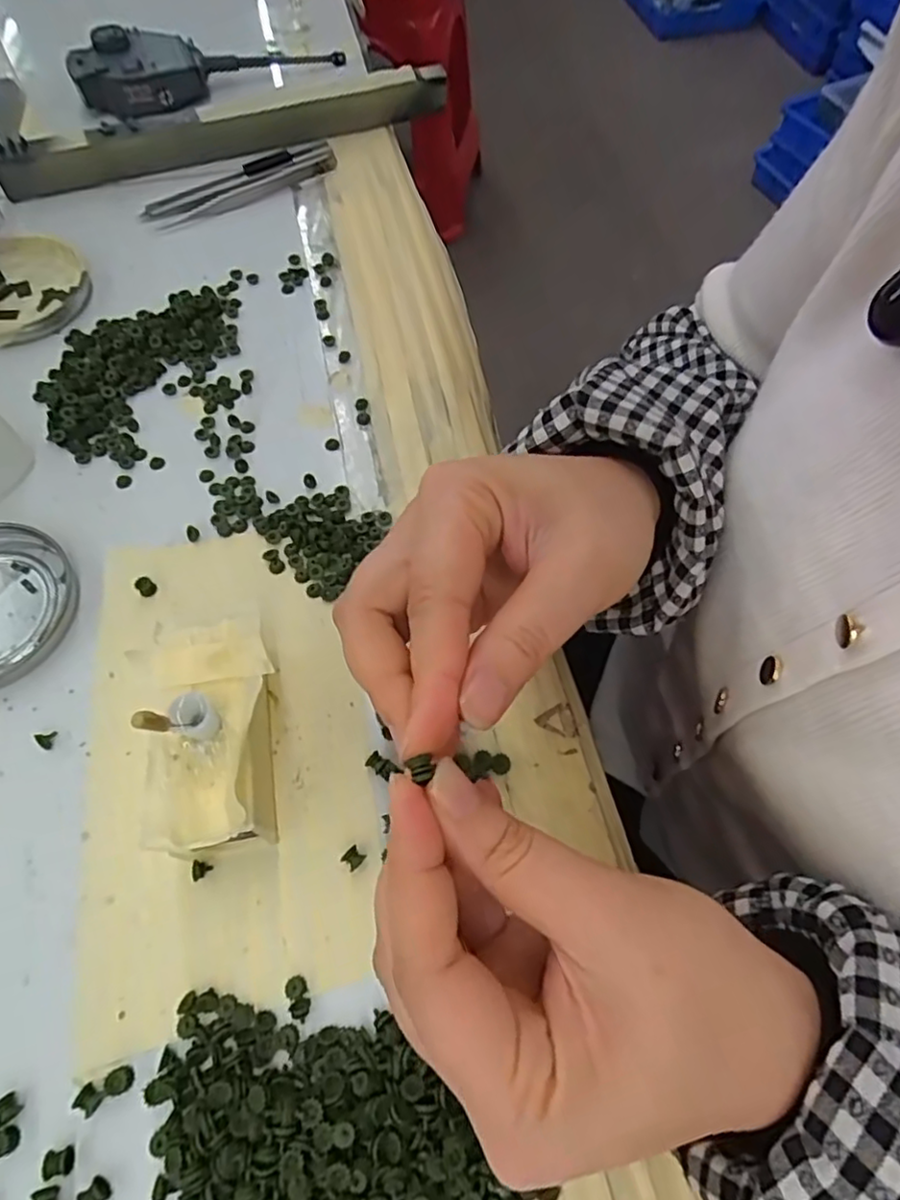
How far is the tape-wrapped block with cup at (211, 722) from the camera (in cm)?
23.4
